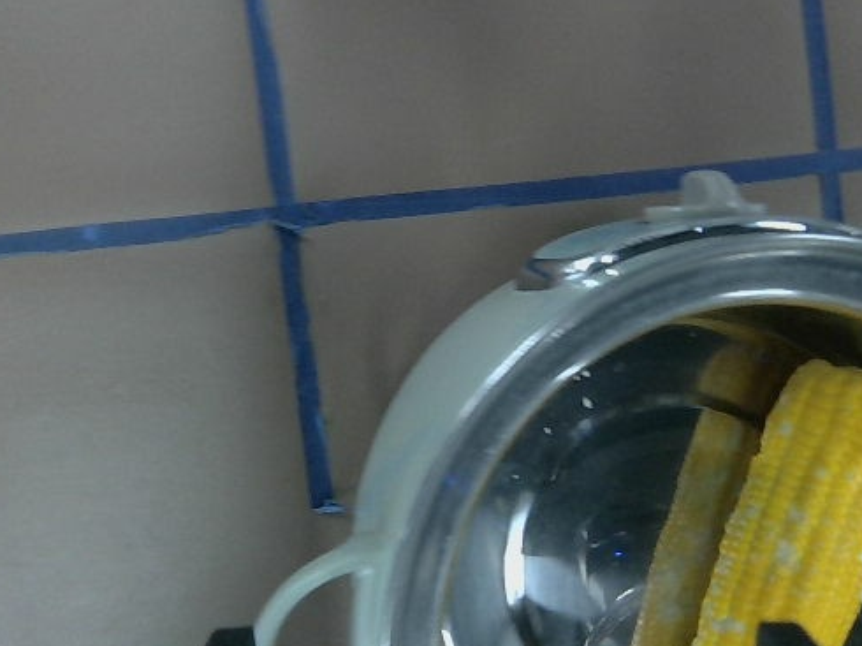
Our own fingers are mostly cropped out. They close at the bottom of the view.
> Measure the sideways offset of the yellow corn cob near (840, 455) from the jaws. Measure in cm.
12.3 cm to the right
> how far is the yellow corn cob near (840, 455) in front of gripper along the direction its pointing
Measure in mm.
117 mm
